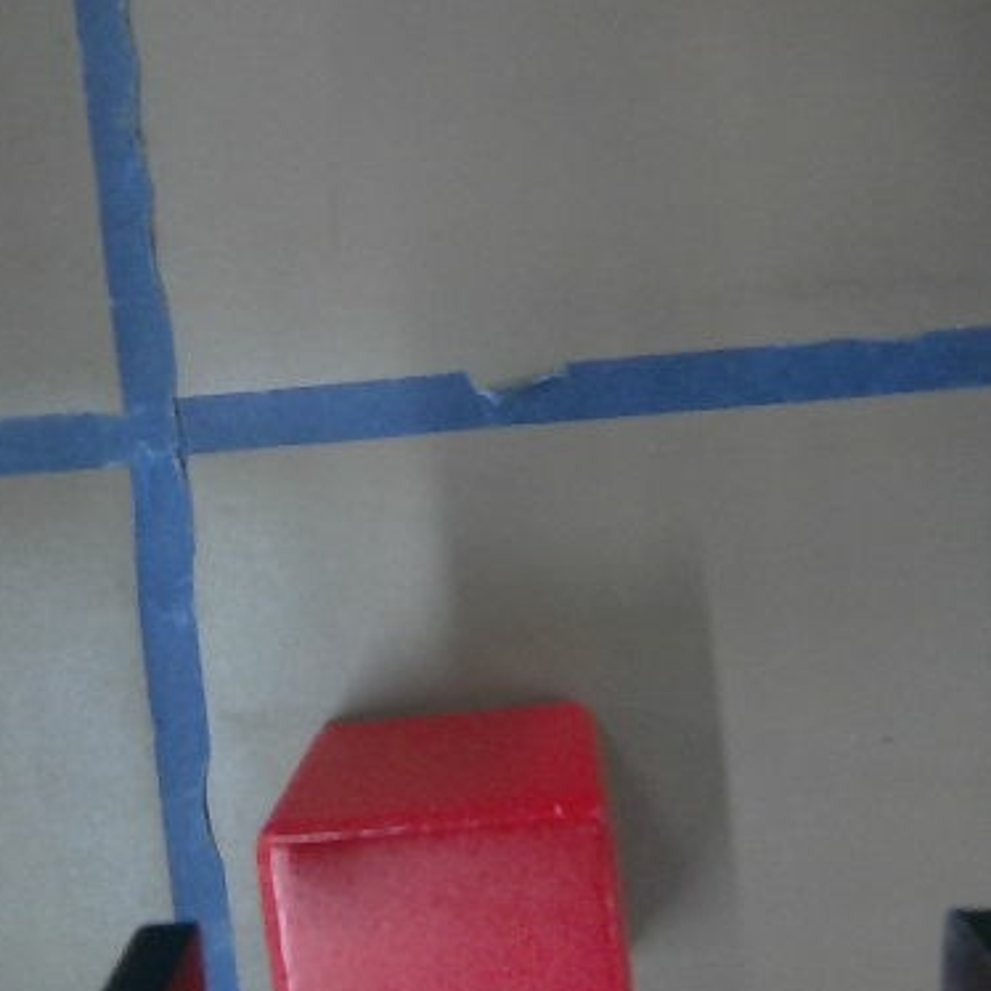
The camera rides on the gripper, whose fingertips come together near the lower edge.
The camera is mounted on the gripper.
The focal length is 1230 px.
- Looking at this frame, how far are the fingertips from the red block?
- roughly 21 mm
